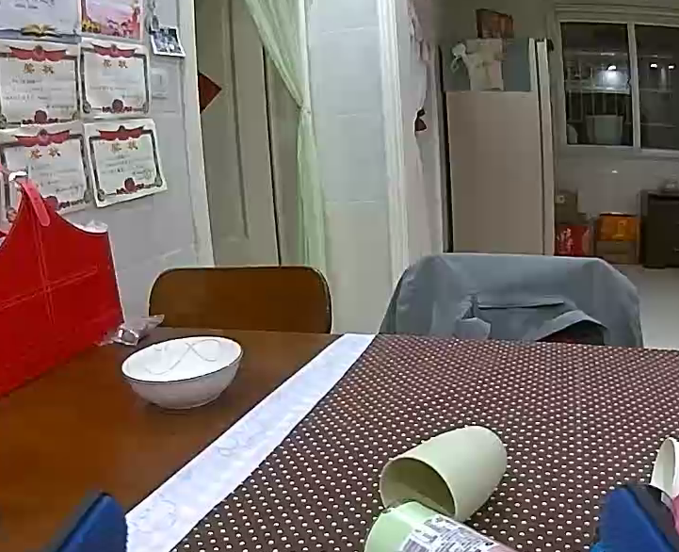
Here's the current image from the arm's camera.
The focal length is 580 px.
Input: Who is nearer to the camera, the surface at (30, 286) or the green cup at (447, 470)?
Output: green cup at (447, 470)
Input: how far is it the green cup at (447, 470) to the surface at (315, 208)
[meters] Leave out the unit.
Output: 2.16
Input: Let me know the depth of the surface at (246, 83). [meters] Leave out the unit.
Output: 2.44
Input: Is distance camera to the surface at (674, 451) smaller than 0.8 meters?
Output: yes
